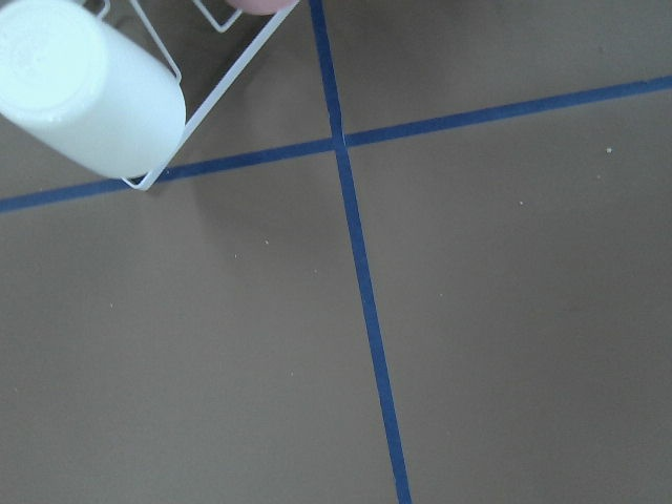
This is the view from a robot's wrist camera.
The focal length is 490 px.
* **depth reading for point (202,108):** 36.5 cm
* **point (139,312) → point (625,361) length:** 36.5 cm
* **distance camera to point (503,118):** 36.5 cm
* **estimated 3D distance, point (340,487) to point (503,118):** 30.2 cm
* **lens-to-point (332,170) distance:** 36.7 cm
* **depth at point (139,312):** 36.9 cm
